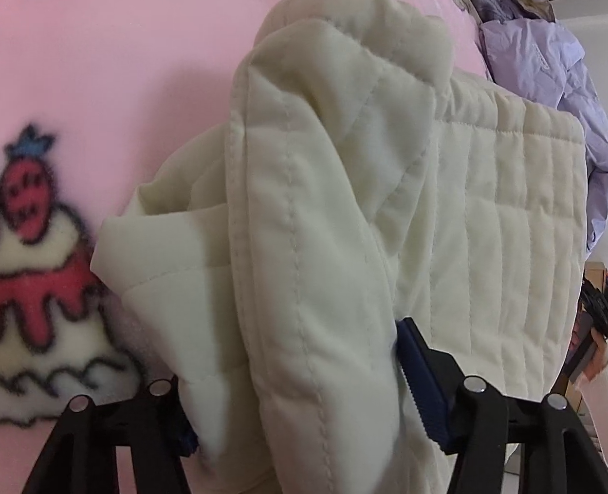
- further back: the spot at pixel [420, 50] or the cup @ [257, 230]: not in the image
